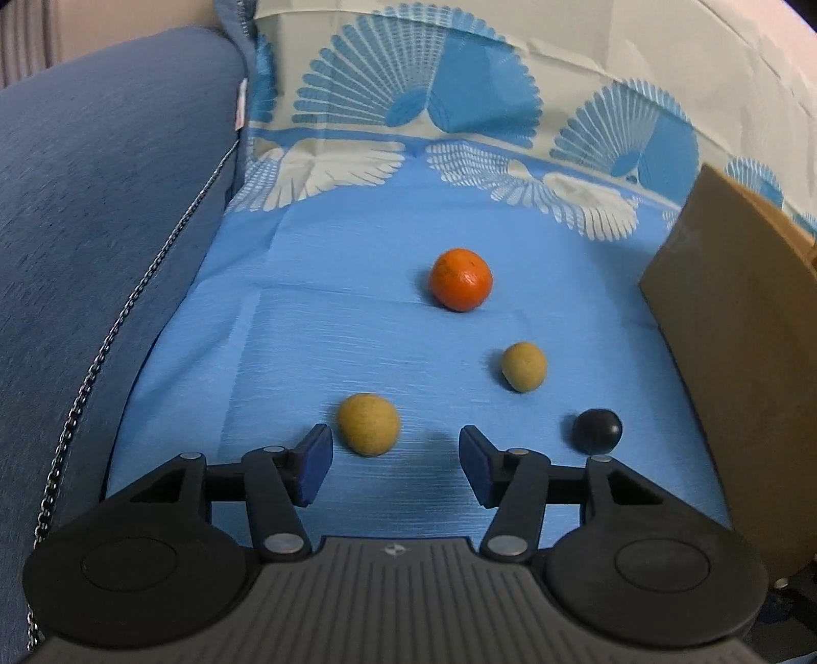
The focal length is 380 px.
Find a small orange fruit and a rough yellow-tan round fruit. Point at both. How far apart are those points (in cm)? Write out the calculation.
Small orange fruit: pixel (460, 280), depth ≈ 22.2 cm
Rough yellow-tan round fruit: pixel (367, 418), depth ≈ 15.9 cm
Offset in the image plane ≈ 8.5 cm
Depth offset = 22.2 − 15.9 = 6.3 cm
Distance = √(offset in the image plane² + depth offset²) = √(8.5² + 6.3²) = 10.6 cm
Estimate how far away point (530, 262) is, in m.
0.281
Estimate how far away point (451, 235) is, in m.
0.288
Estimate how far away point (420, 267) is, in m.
0.258
